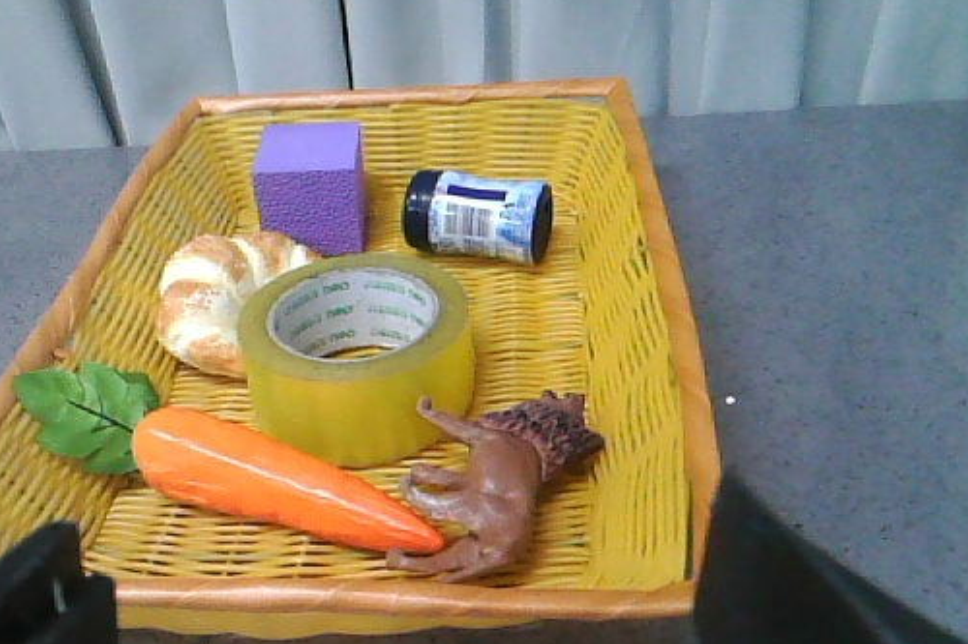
Trimming a strip off just one side edge, which side, right or left, would you crop to cut out the croissant but keep the brown toy animal?

left

From the camera's view, which side of the brown toy animal should I push, right or left, to slide it toward the croissant?

right

Which side of the photo, bottom or top, should a crop start from so that the purple block at (310, 180) disappears before the brown toy animal?

top

